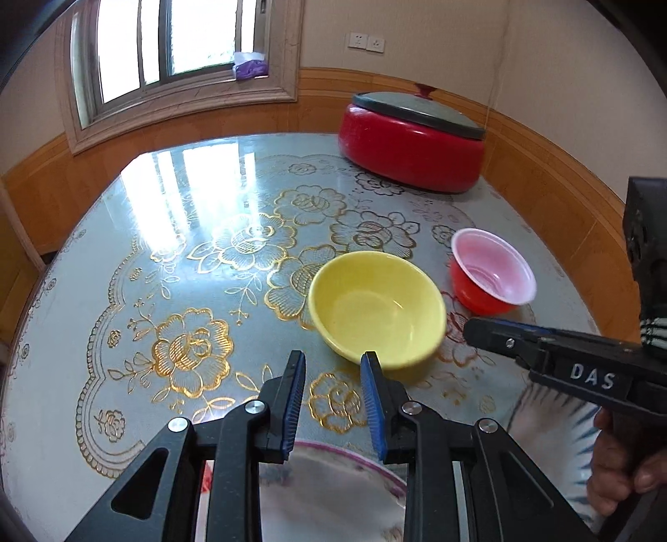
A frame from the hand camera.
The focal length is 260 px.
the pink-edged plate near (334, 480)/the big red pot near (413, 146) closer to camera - The pink-edged plate
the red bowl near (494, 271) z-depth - 28.6 cm
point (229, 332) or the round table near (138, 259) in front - Point (229, 332)
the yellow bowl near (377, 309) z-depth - 25.2 cm
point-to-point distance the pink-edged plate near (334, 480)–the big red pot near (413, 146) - 46.6 cm
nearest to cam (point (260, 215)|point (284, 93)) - Point (260, 215)
